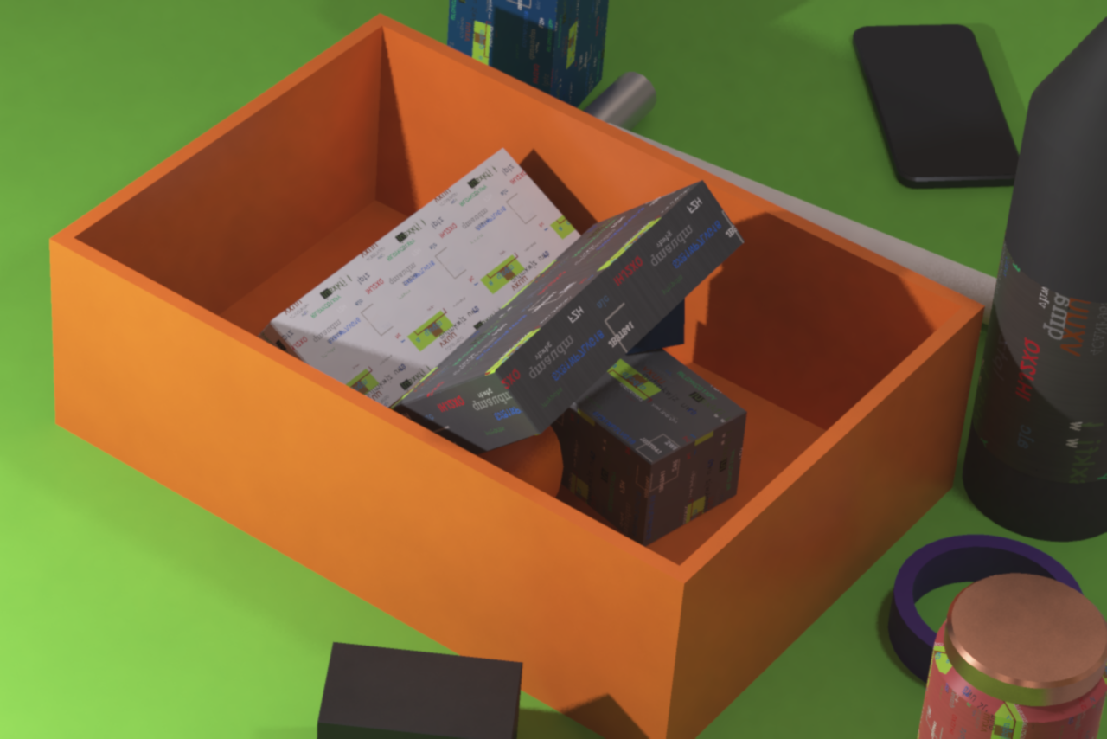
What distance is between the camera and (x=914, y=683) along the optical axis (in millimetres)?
1751

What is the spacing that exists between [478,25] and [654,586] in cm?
50.7

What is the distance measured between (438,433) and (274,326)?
11.7 centimetres

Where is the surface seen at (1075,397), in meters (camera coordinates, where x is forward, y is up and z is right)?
(1.774, -0.014, 0.255)

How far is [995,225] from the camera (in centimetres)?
203.5

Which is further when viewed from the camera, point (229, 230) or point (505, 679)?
point (229, 230)

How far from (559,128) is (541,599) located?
1.023ft

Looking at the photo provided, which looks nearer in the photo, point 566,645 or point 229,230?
point 566,645

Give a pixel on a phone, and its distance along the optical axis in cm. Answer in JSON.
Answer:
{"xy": [936, 106], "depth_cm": 210.5}

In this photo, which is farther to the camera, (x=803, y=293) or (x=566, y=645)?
(x=803, y=293)

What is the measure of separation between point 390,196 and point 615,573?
1.384 ft

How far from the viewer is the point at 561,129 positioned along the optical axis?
189.3cm

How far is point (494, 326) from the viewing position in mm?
1743

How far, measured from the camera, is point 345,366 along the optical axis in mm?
1784

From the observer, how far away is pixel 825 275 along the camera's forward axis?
1830 mm

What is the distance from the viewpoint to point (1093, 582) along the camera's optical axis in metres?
1.814

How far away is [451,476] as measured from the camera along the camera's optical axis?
1.681m

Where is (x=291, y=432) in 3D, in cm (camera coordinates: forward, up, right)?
(173.9, -3.0, -12.6)
